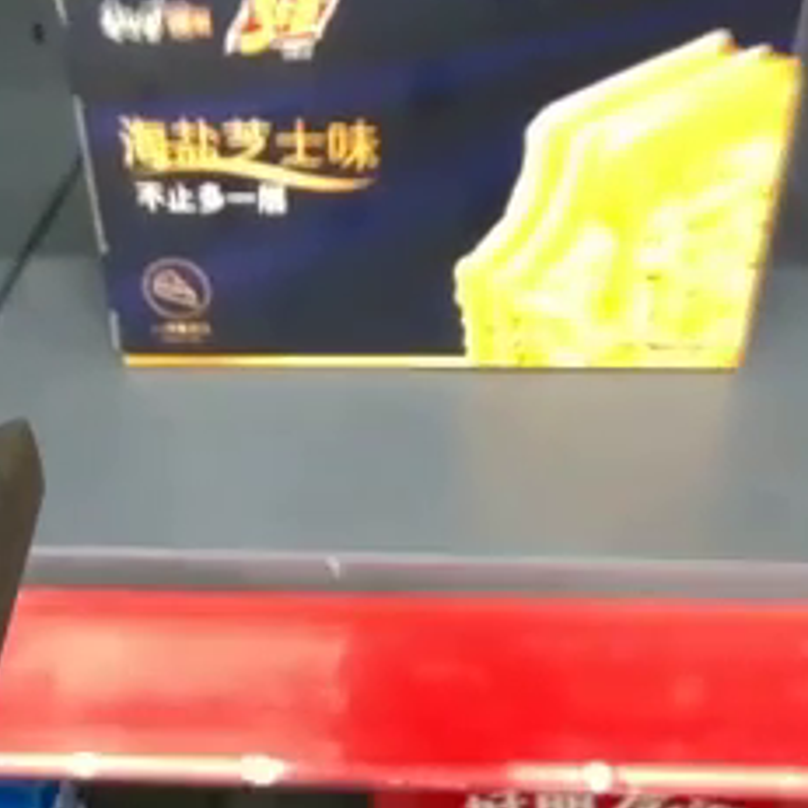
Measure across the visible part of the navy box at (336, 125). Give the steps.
Actual size ≈ 16.8 cm
Edges: (78, 125), (799, 125)
Size in pixels = 799 − 78 = 721 px
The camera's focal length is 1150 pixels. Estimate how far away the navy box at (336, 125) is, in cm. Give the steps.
Depth = focal length × actual size ÷ size in pixels = 1150 × 16.8 ÷ 721 = 26.8 cm
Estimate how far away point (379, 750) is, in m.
0.255
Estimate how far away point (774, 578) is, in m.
0.242
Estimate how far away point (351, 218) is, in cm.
27.9
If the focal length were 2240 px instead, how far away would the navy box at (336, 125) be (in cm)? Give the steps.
Depth = focal length × actual size ÷ size in pixels = 2240 × 16.8 ÷ 721 = 52.2 cm
